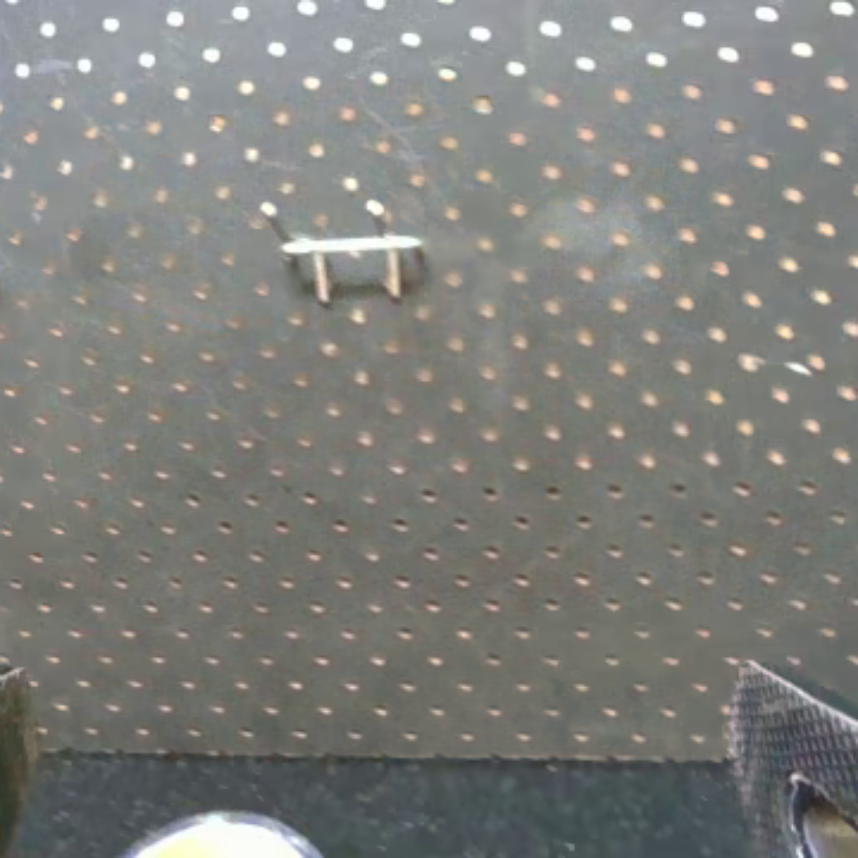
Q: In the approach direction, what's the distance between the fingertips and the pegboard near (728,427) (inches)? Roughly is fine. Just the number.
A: 8
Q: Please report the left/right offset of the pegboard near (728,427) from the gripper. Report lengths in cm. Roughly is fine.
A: right by 13
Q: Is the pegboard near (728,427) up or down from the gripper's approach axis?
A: down
